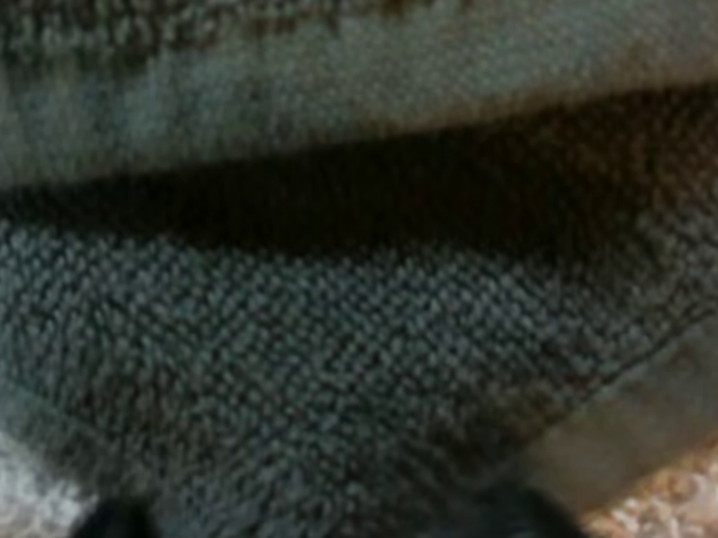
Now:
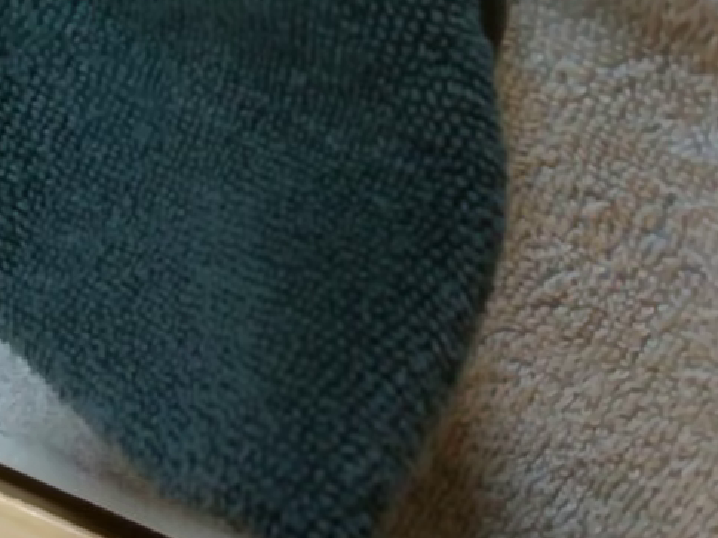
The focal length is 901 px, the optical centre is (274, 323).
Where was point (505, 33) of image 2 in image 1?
out of view
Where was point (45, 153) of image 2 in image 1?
out of view
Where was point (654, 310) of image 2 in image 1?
out of view
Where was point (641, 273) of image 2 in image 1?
out of view
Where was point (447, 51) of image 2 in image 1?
out of view
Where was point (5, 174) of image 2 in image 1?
out of view
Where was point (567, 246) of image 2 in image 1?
out of view
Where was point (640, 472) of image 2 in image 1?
out of view
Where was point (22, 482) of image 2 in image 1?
out of view
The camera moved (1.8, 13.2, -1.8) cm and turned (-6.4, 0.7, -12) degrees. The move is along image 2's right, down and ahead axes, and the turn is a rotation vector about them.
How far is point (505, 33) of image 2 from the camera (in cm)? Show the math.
In image 1: out of view, so can't triangulate
Depth ≈ 14.4 cm
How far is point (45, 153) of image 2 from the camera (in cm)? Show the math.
In image 1: out of view, so can't triangulate
Depth ≈ 13.4 cm
